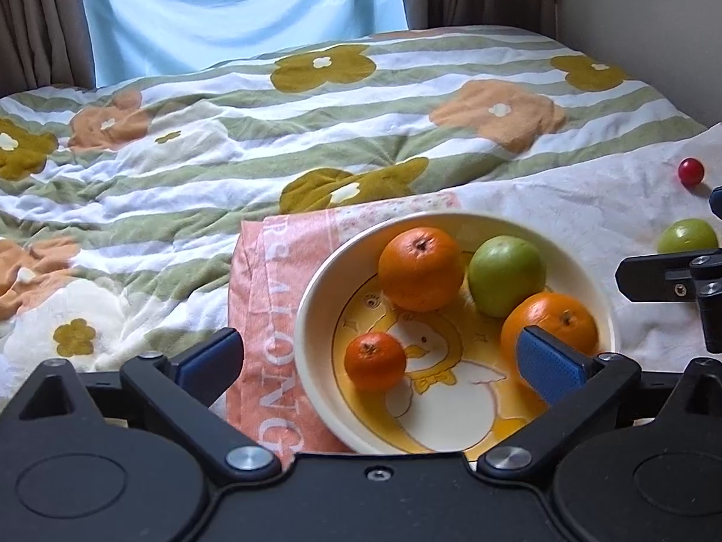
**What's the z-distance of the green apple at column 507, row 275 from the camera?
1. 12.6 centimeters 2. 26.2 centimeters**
2. 26.2 centimeters

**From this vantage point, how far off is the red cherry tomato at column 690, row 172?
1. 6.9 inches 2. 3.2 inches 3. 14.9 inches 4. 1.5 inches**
3. 14.9 inches

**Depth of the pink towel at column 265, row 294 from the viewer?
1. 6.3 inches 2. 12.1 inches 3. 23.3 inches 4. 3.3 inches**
2. 12.1 inches

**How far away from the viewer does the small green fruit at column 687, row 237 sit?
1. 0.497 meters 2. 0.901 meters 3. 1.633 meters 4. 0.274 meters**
4. 0.274 meters

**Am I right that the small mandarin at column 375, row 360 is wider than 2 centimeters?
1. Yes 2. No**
1. Yes

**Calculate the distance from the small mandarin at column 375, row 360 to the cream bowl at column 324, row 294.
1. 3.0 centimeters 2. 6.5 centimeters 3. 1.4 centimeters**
2. 6.5 centimeters

